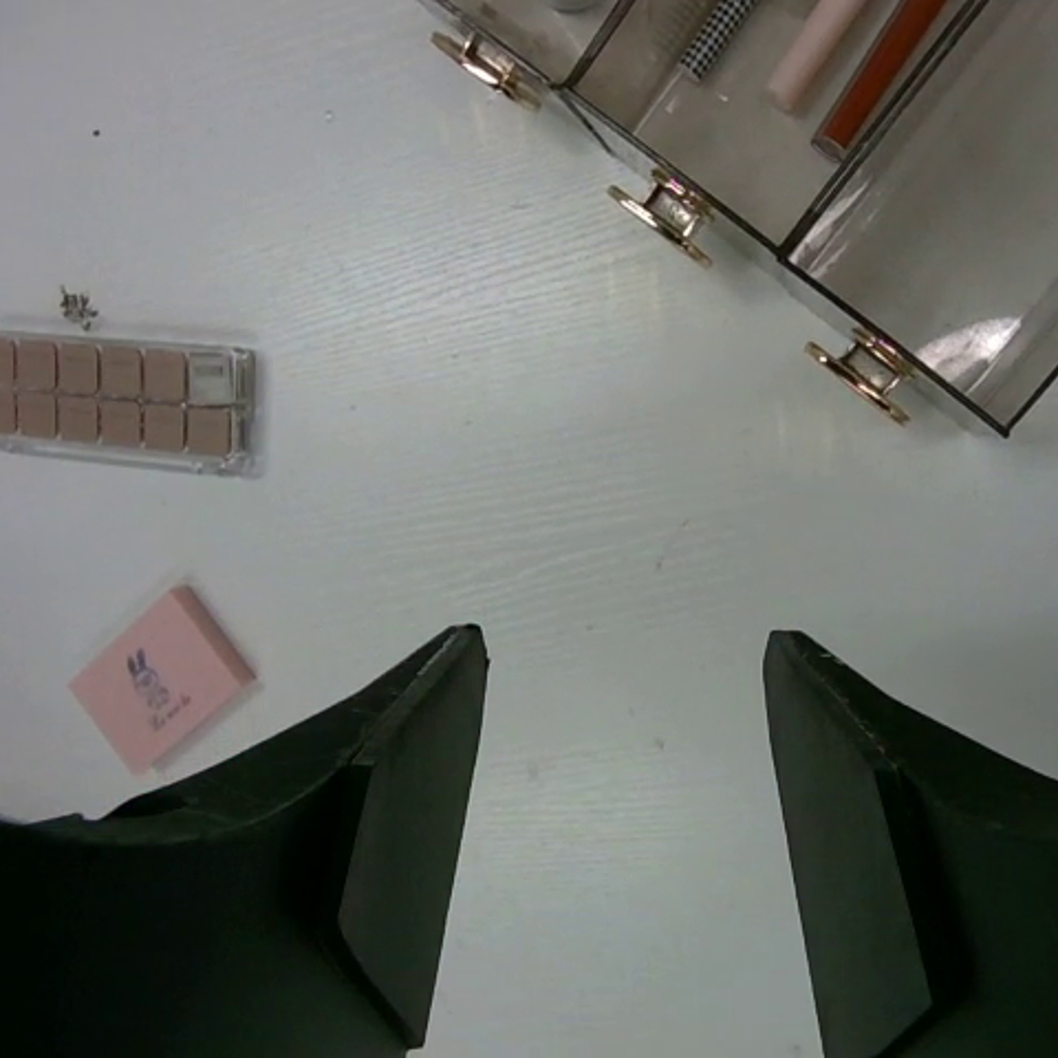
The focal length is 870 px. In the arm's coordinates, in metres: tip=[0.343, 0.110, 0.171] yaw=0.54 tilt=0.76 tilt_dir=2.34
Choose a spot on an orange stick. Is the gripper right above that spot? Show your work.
Orange stick: pixel (876, 67)
Where the gripper would land: (731, 528)
Gap right in the picture ≈ 0.048 m
Gap up in the picture ≈ 0.148 m
Picture right, in the arm's axes = (cos(yaw), sin(yaw)) = (cos(0.54), sin(0.54)) = (0.858, 0.514)
Picture up, in the arm's axes = (-sin(yaw), cos(yaw)) = (-0.514, 0.858)
Move = gap right × picture right + gap up × picture up = 0.048 × (0.858, 0.514) + 0.148 × (-0.514, 0.858) = (-0.035, 0.152) m
Target = tip + move = (0.343, 0.110) + (-0.035, 0.152) = (0.308, 0.262) m
Distance to move = √((-0.035)² + 0.152²) = 0.156 m
Lined up (within 0.02 m)? 0.156 ≥ 0.02, so no
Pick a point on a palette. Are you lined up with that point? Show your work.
Palette: pixel (117, 400)
Where the gripper would land: (731, 528)
Gap right in the picture ≈ -0.249 m
Gap up in the picture ≈ 0.051 m
Picture right, in the arm's axes = (cos(yaw), sin(yaw)) = (cos(0.54), sin(0.54)) = (0.858, 0.514)
Picture up, in the arm's axes = (-sin(yaw), cos(yaw)) = (-0.514, 0.858)
Move = gap right × picture right + gap up × picture up = -0.249 × (0.858, 0.514) + 0.051 × (-0.514, 0.858) = (-0.240, -0.084) m
Target = tip + move = (0.343, 0.110) + (-0.240, -0.084) = (0.103, 0.026) m
Distance to move = √((-0.240)² + (-0.084)²) = 0.254 m
Lined up (within 0.02 m)? 0.254 ≥ 0.02, so no
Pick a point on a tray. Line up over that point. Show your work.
Tray: pixel (1026, 221)
Where the gripper would land: (731, 528)
Gap right in the picture ≈ 0.095 m
Gap up in the picture ≈ 0.103 m
Picture right, in the arm's axes = (cos(yaw), sin(yaw)) = (cos(0.54), sin(0.54)) = (0.858, 0.514)
Picture up, in the arm's axes = (-sin(yaw), cos(yaw)) = (-0.514, 0.858)
Move = gap right × picture right + gap up × picture up = 0.095 × (0.858, 0.514) + 0.103 × (-0.514, 0.858) = (0.029, 0.137) m
Target = tip + move = (0.343, 0.110) + (0.029, 0.137) = (0.372, 0.247) m
Distance to move = √(0.029² + 0.137²) = 0.140 m
Lined up to begin with (within 0.02 m)? 0.140 ≥ 0.02, so no
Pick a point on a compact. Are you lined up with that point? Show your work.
Compact: pixel (162, 677)
Where the gripper would land: (731, 528)
Gap right in the picture ≈ -0.240 m
Gap up in the picture ≈ -0.066 m
Picture right, in the arm's axes = (cos(yaw), sin(yaw)) = (cos(0.54), sin(0.54)) = (0.858, 0.514)
Picture up, in the arm's axes = (-sin(yaw), cos(yaw)) = (-0.514, 0.858)
Move = gap right × picture right + gap up × picture up = -0.240 × (0.858, 0.514) + (-0.066) × (-0.514, 0.858) = (-0.172, -0.180) m
Target = tip + move = (0.343, 0.110) + (-0.172, -0.180) = (0.171, -0.070) m
Distance to move = √((-0.172)² + (-0.180)²) = 0.249 m
Lined up (within 0.02 m)? 0.249 ≥ 0.02, so no
